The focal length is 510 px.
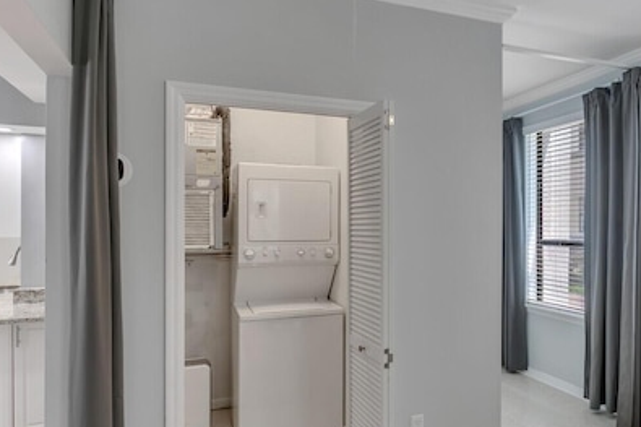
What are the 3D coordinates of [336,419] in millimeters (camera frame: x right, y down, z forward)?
(120, 1408, 3451)

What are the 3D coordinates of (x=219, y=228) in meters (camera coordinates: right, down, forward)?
(-0.71, 0.11, 3.92)

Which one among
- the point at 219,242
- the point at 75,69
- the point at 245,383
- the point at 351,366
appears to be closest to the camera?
the point at 75,69

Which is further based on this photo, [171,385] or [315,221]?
[315,221]

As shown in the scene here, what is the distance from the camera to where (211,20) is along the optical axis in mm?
2499

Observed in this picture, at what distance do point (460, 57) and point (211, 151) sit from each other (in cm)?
196

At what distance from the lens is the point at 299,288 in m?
3.71

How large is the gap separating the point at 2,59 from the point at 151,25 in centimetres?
97

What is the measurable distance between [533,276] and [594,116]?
172 cm

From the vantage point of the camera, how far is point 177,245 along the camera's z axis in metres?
2.40

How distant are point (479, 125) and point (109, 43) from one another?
185cm

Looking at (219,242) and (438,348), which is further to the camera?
(219,242)

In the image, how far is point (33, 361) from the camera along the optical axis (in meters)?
3.43

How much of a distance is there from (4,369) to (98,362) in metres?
1.78

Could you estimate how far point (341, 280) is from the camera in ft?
11.9

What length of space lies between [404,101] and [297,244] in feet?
4.18

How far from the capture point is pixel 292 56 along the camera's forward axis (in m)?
2.59

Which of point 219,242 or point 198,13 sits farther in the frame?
point 219,242

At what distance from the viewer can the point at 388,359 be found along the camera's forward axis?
7.19ft

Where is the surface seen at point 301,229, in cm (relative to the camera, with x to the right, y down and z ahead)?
(-11, 11, 352)

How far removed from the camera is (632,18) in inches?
115

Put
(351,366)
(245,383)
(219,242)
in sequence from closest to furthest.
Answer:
(351,366), (245,383), (219,242)

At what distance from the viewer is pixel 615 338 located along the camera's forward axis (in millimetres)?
3358
